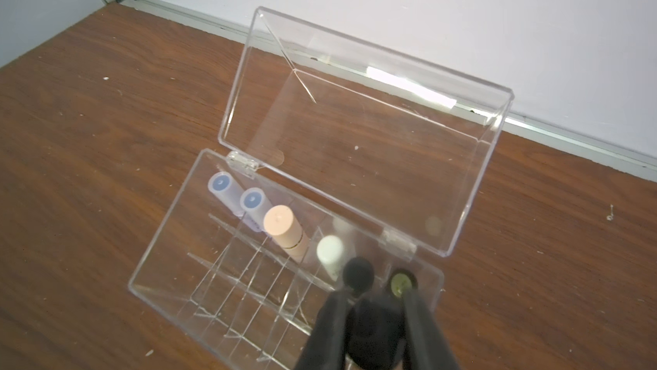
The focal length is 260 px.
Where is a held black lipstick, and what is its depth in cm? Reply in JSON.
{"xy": [375, 334], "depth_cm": 8.7}
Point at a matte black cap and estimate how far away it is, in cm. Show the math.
Pixel: (358, 270)
Endpoints: (346, 263), (370, 288)
Size in the image = √((370 − 346)² + (288 − 263)²) = 35 px
Real size ≈ 2.1 cm
Distance = focal length × real size ÷ size in the image = 260 × 2.1 ÷ 35 = 15.6 cm
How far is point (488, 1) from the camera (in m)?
0.26
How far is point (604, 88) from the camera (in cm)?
26.6
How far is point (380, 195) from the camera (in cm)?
28.5
